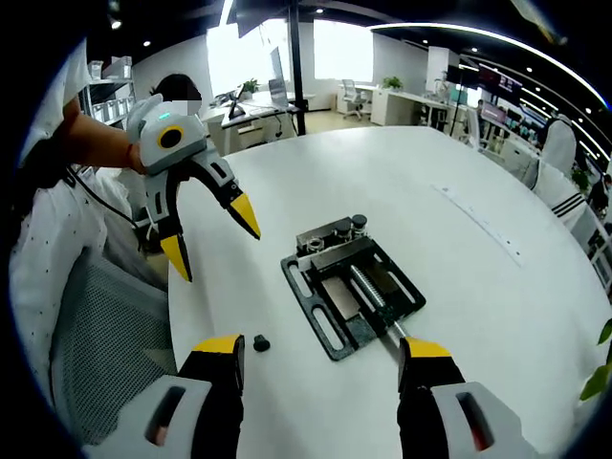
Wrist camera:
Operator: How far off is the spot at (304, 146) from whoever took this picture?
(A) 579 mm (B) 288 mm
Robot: (A)
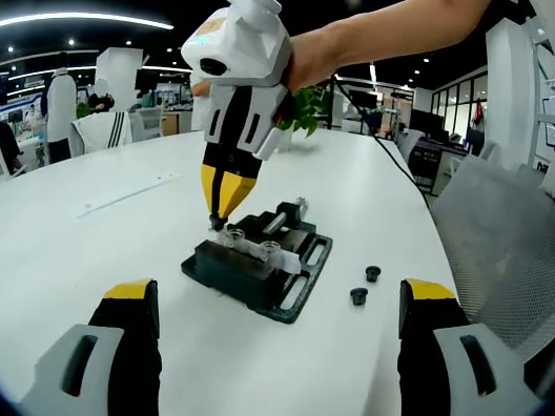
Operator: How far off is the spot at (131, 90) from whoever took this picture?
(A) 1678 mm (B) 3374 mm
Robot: (B)
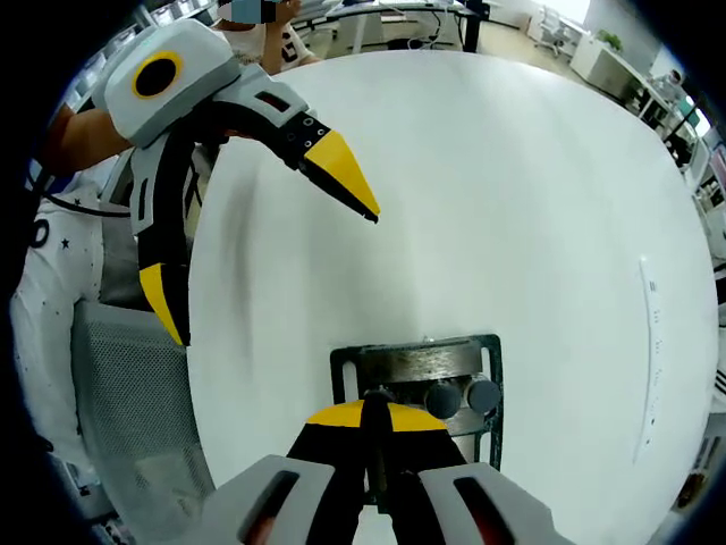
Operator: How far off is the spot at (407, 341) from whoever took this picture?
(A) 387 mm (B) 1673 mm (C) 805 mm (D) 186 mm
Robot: (D)
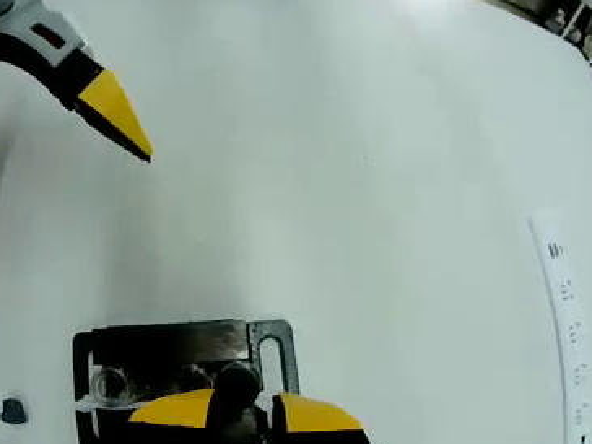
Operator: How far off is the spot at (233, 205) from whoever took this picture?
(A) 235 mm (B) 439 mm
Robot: (A)
